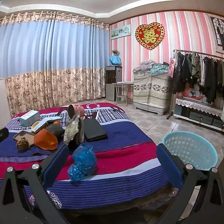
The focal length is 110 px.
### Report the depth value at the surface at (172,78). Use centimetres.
171.4 cm.

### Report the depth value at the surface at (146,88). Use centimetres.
205.6 cm.

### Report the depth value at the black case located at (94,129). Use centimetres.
40.2 cm.

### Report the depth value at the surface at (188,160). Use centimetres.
38.0 cm.

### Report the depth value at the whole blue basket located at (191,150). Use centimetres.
37.6 cm.

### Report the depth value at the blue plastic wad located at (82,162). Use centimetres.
21.5 cm.

